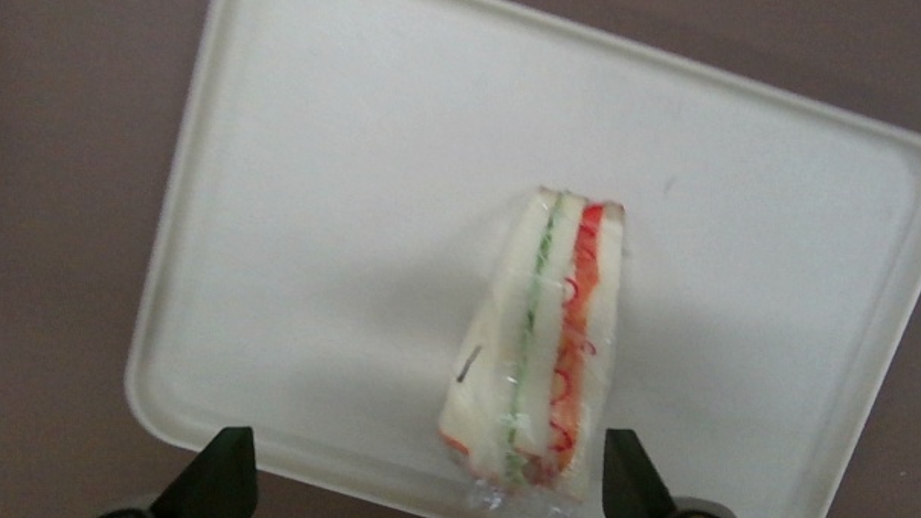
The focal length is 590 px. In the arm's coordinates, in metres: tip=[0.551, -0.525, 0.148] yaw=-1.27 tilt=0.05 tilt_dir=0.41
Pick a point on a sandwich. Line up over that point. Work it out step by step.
Sandwich: pixel (539, 349)
Going straight down, the gripper lands at: (455, 318)
Error right in the image ≈ 0.038 m
Error up in the image ≈ 0.000 m
Image right, in the arm's axes = (cos(yaw), sin(yaw)) = (cos(-1.27), sin(-1.27)) = (0.296, -0.955)
Image up, in the arm's axes = (-sin(yaw), cos(yaw)) = (0.955, 0.296)
Move = error right × image right + error up × image up = 0.038 × (0.296, -0.955) + 0.000 × (0.955, 0.296) = (0.011, -0.036) m
New position = tip + move = (0.551, -0.525) + (0.011, -0.036) = (0.562, -0.561) m
Distance to move = √(0.011² + (-0.036)²) = 0.038 m
Already lined up (within 0.02 m)? 0.038 ≥ 0.02, so no
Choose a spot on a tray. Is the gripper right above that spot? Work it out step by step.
Tray: pixel (322, 148)
Going straight down, the gripper lands at: (455, 318)
Error right in the image ≈ -0.065 m
Error up in the image ≈ 0.088 m
Image right, in the arm's axes = (cos(yaw), sin(yaw)) = (cos(-1.27), sin(-1.27)) = (0.296, -0.955)
Image up, in the arm's axes = (-sin(yaw), cos(yaw)) = (0.955, 0.296)
Move = error right × image right + error up × image up = -0.065 × (0.296, -0.955) + 0.088 × (0.955, 0.296) = (0.065, 0.088) m
New position = tip + move = (0.551, -0.525) + (0.065, 0.088) = (0.616, -0.437) m
Distance to move = √(0.065² + 0.088²) = 0.109 m
Lined up (within 0.02 m)? 0.109 ≥ 0.02, so no
